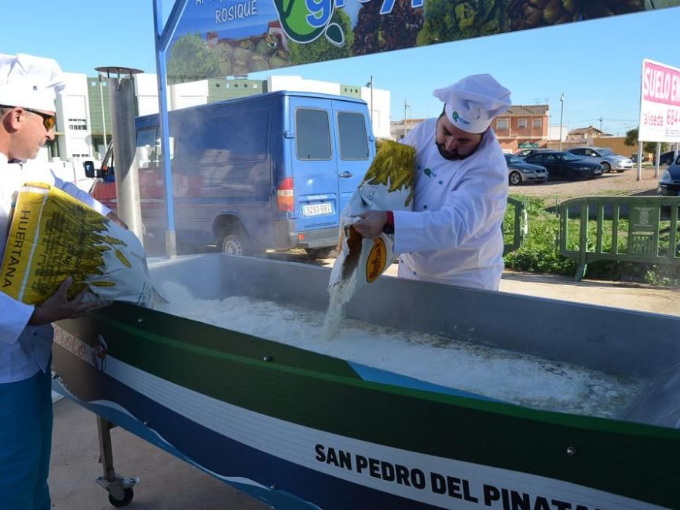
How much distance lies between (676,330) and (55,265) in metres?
2.01

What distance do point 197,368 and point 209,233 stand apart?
607 cm

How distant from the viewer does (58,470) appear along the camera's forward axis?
2.90 m

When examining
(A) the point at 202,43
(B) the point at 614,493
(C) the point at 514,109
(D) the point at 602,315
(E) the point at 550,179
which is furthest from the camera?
(C) the point at 514,109

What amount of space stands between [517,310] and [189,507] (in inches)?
68.4

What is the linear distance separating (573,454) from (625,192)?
16.9m

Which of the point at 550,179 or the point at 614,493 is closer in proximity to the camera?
the point at 614,493

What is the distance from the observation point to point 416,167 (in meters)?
2.48

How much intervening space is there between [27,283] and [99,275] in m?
0.28

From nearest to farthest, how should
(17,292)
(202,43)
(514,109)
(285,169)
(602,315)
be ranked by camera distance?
1. (17,292)
2. (602,315)
3. (202,43)
4. (285,169)
5. (514,109)

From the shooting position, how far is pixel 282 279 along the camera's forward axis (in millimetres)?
3088

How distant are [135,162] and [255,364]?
14.6 feet

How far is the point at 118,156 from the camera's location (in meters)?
5.07

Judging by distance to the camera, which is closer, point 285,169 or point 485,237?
point 485,237

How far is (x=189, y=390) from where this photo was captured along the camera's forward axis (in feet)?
5.71

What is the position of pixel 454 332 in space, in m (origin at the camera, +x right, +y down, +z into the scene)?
(0.49, 0.33, 2.40)

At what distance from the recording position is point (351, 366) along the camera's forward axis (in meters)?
1.37

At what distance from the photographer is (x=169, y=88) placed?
5.41 meters

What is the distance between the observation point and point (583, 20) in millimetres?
2846

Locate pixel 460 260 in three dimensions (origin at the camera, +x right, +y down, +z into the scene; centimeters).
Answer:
(52, 2, 242)

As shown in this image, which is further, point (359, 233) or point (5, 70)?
point (359, 233)

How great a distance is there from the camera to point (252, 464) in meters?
1.64

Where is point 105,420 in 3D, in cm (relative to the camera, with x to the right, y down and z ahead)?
(-106, 74, 251)
